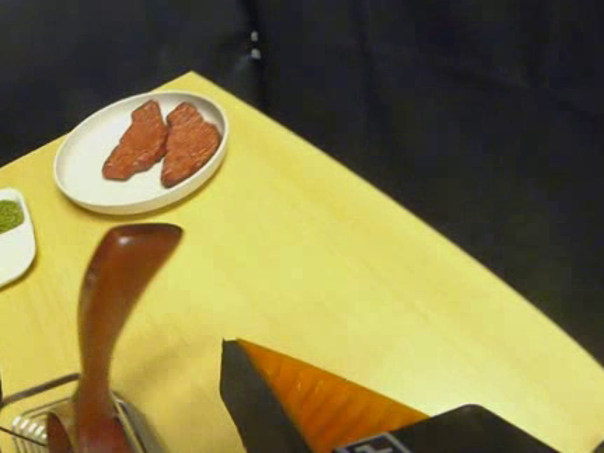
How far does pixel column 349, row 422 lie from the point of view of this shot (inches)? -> 4.1
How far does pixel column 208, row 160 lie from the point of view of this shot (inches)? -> 17.1
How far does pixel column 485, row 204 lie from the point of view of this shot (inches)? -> 33.5
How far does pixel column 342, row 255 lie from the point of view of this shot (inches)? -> 14.4
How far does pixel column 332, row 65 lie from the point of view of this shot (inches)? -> 32.5
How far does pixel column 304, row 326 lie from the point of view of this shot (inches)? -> 12.8
